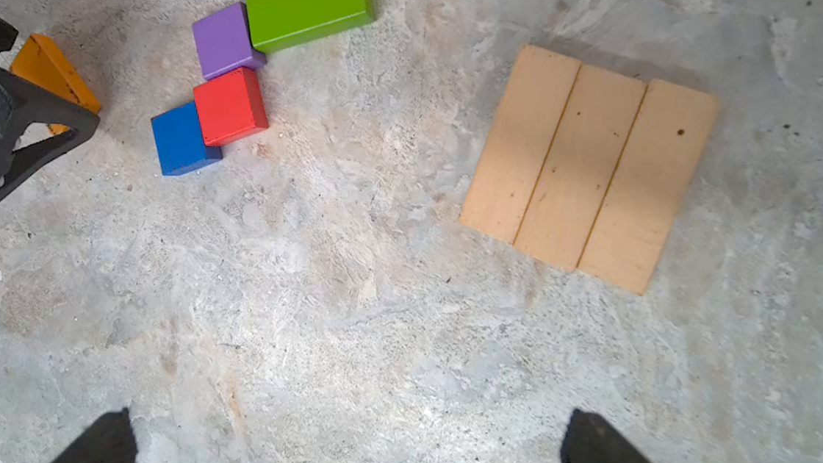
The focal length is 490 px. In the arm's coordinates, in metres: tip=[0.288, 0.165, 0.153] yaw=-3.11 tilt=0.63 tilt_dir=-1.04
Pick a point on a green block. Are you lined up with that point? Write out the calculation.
Green block: at (314, 1)
Where the gripper would land if lowered straight down: (443, 299)
Offset right in the image ~ -0.055 m
Offset up in the image ~ 0.131 m
Image right, in the arm's axes = (cos(yaw), sin(yaw)) = (cos(-3.11), sin(-3.11)) = (-1.000, -0.032)
Image up, in the arm's axes = (-sin(yaw), cos(yaw)) = (0.032, -1.000)
Move = offset right * image right + offset up * image up = -0.055 * (-1.000, -0.032) + 0.131 * (0.032, -1.000) = (0.059, -0.129) m
New position = tip + move = (0.288, 0.165) + (0.059, -0.129) = (0.347, 0.036) m
Length of the move = sqrt(0.059**2 + (-0.129)**2) = 0.142 m
Lined up (within 0.02 m)? 0.142 >= 0.02, so no
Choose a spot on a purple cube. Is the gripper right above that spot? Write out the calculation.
Purple cube: at (226, 50)
Where the gripper would land if lowered straight down: (443, 299)
Offset right in the image ~ -0.103 m
Offset up in the image ~ 0.113 m
Image right, in the arm's axes = (cos(yaw), sin(yaw)) = (cos(-3.11), sin(-3.11)) = (-1.000, -0.032)
Image up, in the arm's axes = (-sin(yaw), cos(yaw)) = (0.032, -1.000)
Move = offset right * image right + offset up * image up = -0.103 * (-1.000, -0.032) + 0.113 * (0.032, -1.000) = (0.107, -0.110) m
New position = tip + move = (0.288, 0.165) + (0.107, -0.110) = (0.395, 0.055) m
Length of the move = sqrt(0.107**2 + (-0.110)**2) = 0.153 m
Lined up (within 0.02 m)? 0.153 >= 0.02, so no
